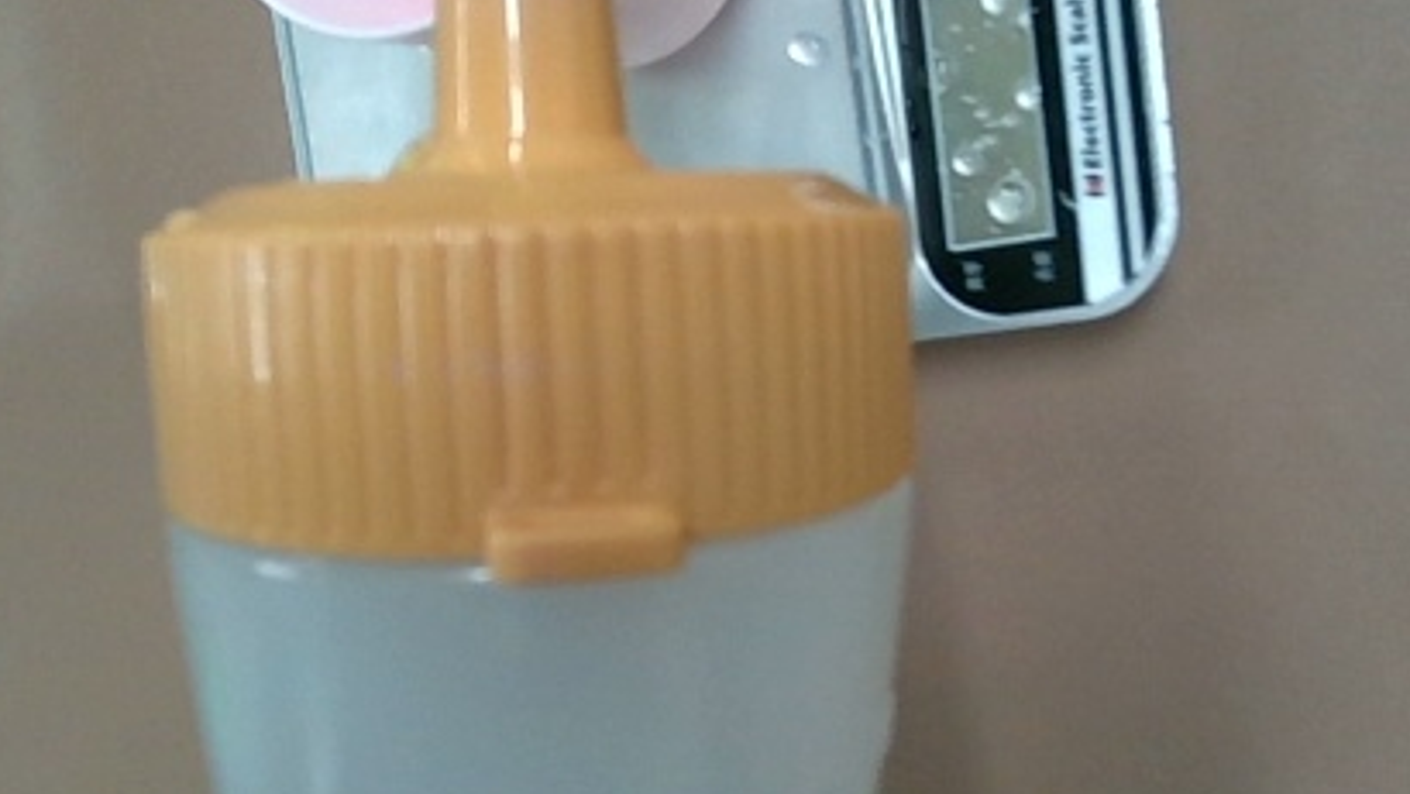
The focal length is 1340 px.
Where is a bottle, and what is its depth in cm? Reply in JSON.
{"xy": [534, 421], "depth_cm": 7.2}
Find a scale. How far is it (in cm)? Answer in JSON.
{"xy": [933, 36], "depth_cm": 27.0}
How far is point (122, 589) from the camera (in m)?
0.42
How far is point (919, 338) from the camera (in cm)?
27.8
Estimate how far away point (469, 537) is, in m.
0.07
